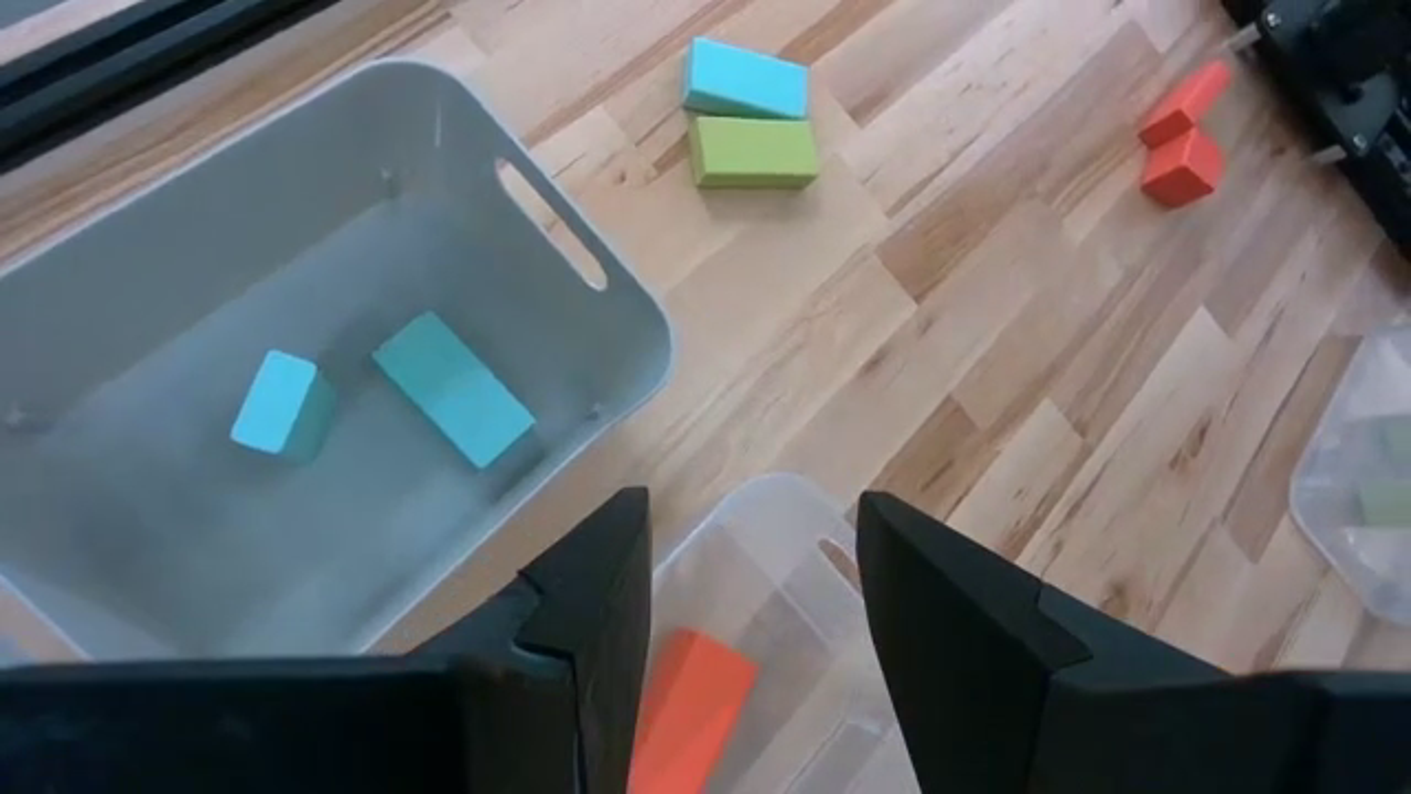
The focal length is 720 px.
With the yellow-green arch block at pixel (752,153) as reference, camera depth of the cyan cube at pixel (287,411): closer.
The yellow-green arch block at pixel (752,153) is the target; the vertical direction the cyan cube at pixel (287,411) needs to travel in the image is up.
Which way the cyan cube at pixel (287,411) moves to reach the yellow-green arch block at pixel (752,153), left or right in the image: right.
